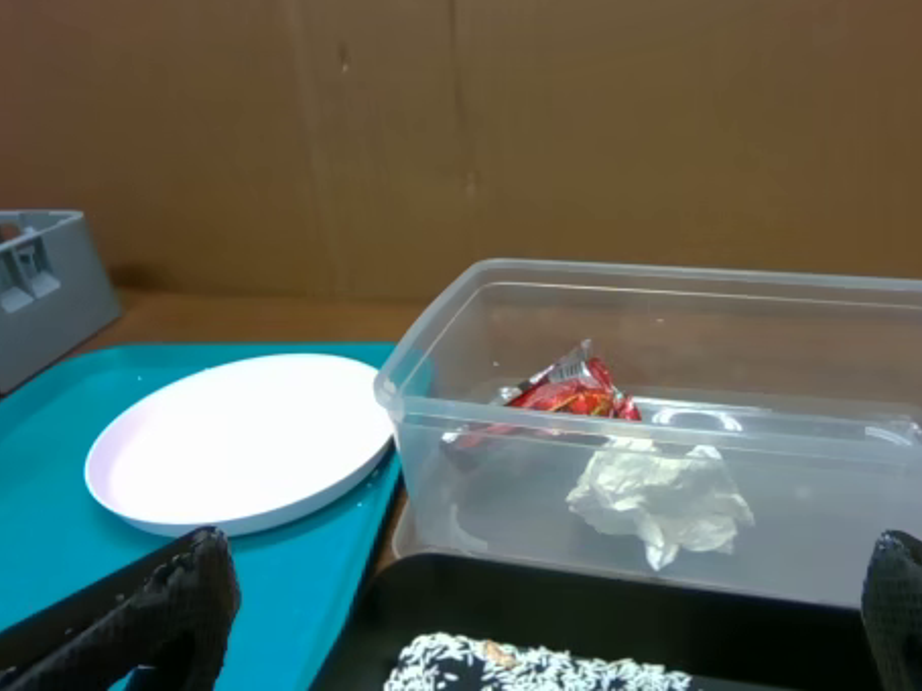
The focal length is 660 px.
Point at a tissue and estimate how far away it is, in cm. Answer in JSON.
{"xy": [663, 498], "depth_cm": 29.6}
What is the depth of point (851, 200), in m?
0.555
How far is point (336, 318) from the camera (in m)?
0.627
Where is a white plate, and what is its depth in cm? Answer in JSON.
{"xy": [256, 437], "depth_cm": 43.2}
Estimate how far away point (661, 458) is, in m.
0.282
